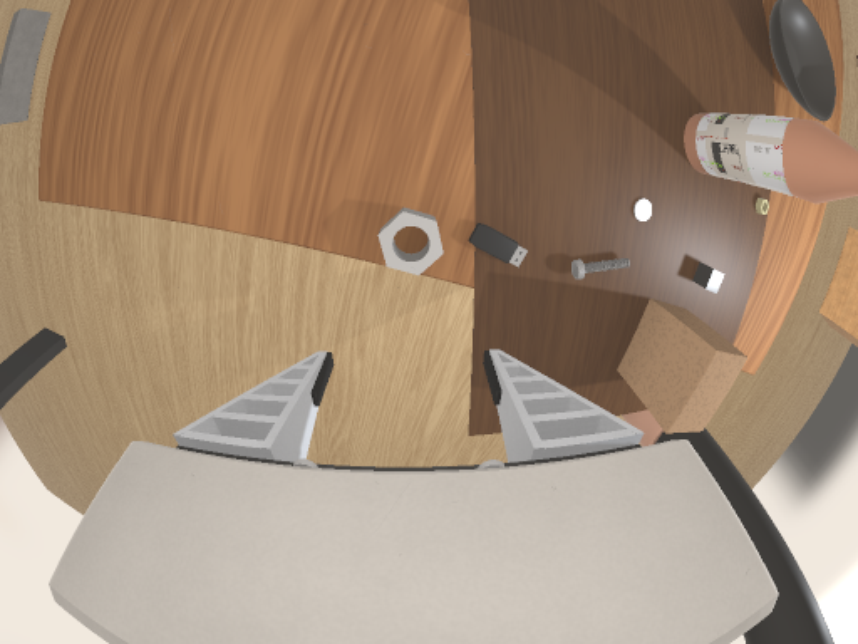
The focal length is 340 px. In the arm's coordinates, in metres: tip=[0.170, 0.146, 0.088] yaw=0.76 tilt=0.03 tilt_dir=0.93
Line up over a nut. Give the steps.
Nut: pixel (411, 259)
Going straight down, the gripper lands at: (409, 247)
Error right in the picture ≈ 0.002 m
Error up in the picture ≈ -0.005 m
Picture right, in the arm's axes = (cos(yaw), sin(yaw)) = (cos(0.76), sin(0.76)) = (0.725, 0.689)
Picture up, in the arm's axes = (-sin(yaw), cos(yaw)) = (-0.689, 0.725)
Move = error right × picture right + error up × picture up = 0.002 × (0.725, 0.689) + (-0.005) × (-0.689, 0.725) = (0.005, -0.002) m
Goal = tip + move = (0.170, 0.146) + (0.005, -0.002) = (0.175, 0.144) m
Distance to move = √(0.005² + (-0.002)²) = 0.005 m
Lined up already (within 0.02 m)? 0.005 < 0.02, so yes
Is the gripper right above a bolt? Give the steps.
Bolt: pixel (597, 265)
Going straight down, the gripper lands at: (409, 247)
Error right in the picture ≈ 0.144 m
Error up in the picture ≈ -0.010 m
Picture right, in the arm's axes = (cos(yaw), sin(yaw)) = (cos(0.76), sin(0.76)) = (0.725, 0.689)
Picture up, in the arm's axes = (-sin(yaw), cos(yaw)) = (-0.689, 0.725)
Move = error right × picture right + error up × picture up = 0.144 × (0.725, 0.689) + (-0.010) × (-0.689, 0.725) = (0.111, 0.092) m
Goal = tip + move = (0.170, 0.146) + (0.111, 0.092) = (0.281, 0.238) m
Distance to move = √(0.111² + 0.092²) = 0.144 m
Lined up (within 0.02 m)? 0.144 ≥ 0.02, so no
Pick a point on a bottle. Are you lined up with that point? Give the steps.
Bottle: pixel (758, 161)
Going straight down, the gripper lands at: (409, 247)
Error right in the picture ≈ 0.231 m
Error up in the picture ≈ 0.095 m
Picture right, in the arm's axes = (cos(yaw), sin(yaw)) = (cos(0.76), sin(0.76)) = (0.725, 0.689)
Picture up, in the arm's axes = (-sin(yaw), cos(yaw)) = (-0.689, 0.725)
Move = error right × picture right + error up × picture up = 0.231 × (0.725, 0.689) + 0.095 × (-0.689, 0.725) = (0.102, 0.228) m
Goal = tip + move = (0.170, 0.146) + (0.102, 0.228) = (0.272, 0.374) m
Distance to move = √(0.102² + 0.228²) = 0.250 m
Lined up (within 0.02 m)? 0.250 ≥ 0.02, so no
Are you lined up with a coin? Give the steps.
Coin: pixel (642, 210)
Going straight down, the gripper lands at: (409, 247)
Error right in the picture ≈ 0.187 m
Error up in the picture ≈ 0.037 m
Picture right, in the arm's axes = (cos(yaw), sin(yaw)) = (cos(0.76), sin(0.76)) = (0.725, 0.689)
Picture up, in the arm's axes = (-sin(yaw), cos(yaw)) = (-0.689, 0.725)
Move = error right × picture right + error up × picture up = 0.187 × (0.725, 0.689) + 0.037 × (-0.689, 0.725) = (0.110, 0.156) m
Goal = tip + move = (0.170, 0.146) + (0.110, 0.156) = (0.280, 0.302) m
Distance to move = √(0.110² + 0.156²) = 0.191 m
Lined up (within 0.02 m)? 0.191 ≥ 0.02, so no
